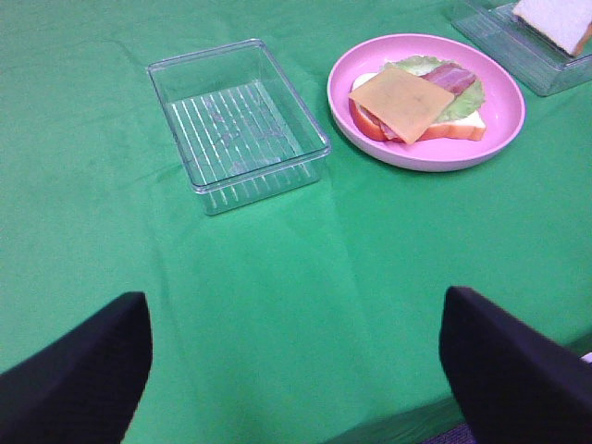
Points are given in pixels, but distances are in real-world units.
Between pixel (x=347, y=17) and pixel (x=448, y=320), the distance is 59.7 cm.
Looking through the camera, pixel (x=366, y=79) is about 52.7 cm away.
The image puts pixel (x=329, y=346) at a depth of 35.7 cm.
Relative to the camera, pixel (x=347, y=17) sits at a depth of 63.8 cm.
